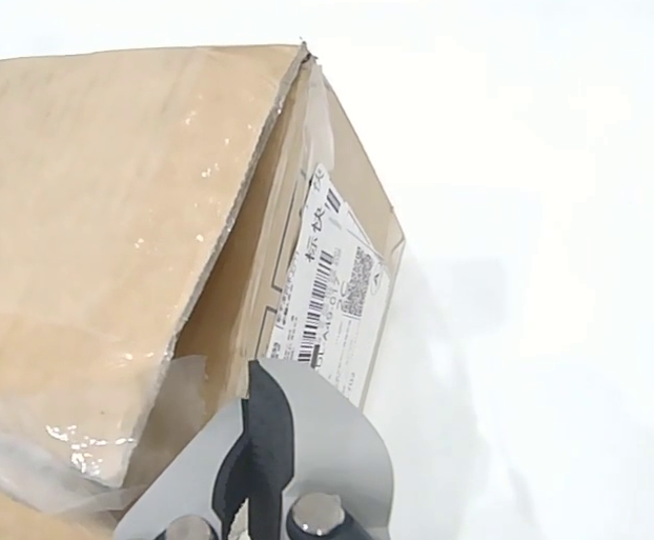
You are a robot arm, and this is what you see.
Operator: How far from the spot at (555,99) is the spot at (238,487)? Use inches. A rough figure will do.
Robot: 10 inches
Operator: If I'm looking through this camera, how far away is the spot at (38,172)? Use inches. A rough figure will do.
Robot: 6 inches
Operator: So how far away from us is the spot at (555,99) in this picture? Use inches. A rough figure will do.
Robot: 11 inches
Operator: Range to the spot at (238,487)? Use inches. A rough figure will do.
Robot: 4 inches
